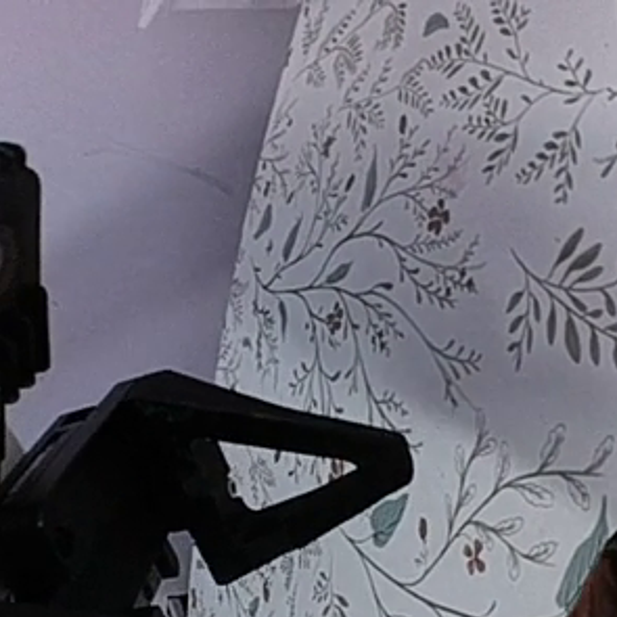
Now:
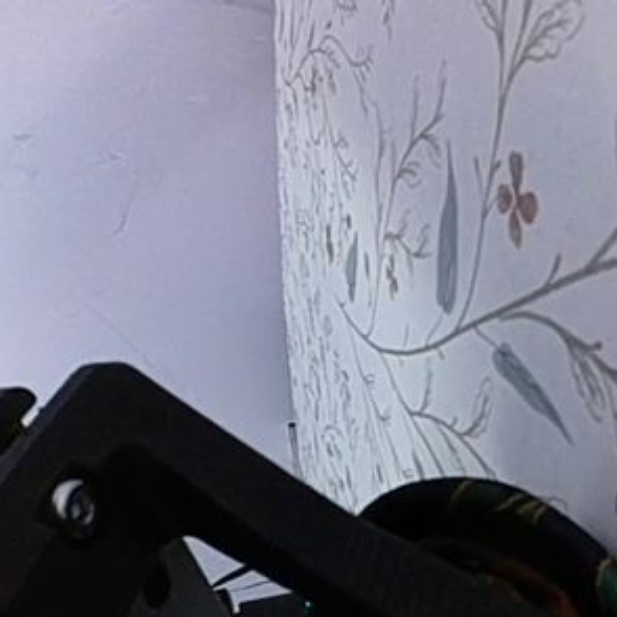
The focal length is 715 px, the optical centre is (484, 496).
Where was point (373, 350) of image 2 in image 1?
[416, 600]
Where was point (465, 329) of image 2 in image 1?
out of view
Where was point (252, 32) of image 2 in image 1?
[211, 210]
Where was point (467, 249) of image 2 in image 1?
hidden
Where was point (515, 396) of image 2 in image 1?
out of view
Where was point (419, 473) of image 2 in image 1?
out of view
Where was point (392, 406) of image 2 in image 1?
out of view
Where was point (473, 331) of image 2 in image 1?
out of view
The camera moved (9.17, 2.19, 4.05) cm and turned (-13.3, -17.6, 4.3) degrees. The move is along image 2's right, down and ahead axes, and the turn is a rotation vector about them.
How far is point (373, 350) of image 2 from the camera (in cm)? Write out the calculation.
In image 1: (416, 600)
Lens distortion: small
Corrected for the turn = (416, 600) rotated by (13.3, 17.6, -4.3) degrees = (640, 429)
Disparity in x = 640 - 373 = 267 px
Pixels from centre = 640 - 484 = 156 px
Depth = (focal length * move right - pixels from centre * move ahead) / disparity = (715 * 9.17 - 156 * 4.05) / 267 = (6556.55 - 631.8) / 267 = 5924.75 / 267 = 22.2 cm
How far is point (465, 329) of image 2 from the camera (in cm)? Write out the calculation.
In image 1: out of view, so can't triangulate
Depth ~ 13.4 cm
